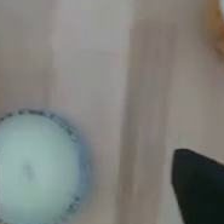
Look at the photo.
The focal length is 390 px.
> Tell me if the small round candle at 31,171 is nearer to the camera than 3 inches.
No
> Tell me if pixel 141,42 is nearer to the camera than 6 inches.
No
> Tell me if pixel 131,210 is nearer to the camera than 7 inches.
No
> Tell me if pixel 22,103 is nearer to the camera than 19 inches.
Yes
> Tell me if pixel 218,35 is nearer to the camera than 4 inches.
No
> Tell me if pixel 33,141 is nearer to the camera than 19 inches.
Yes
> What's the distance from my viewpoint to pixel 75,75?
About 9.0 inches
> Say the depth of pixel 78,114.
About 8.9 inches
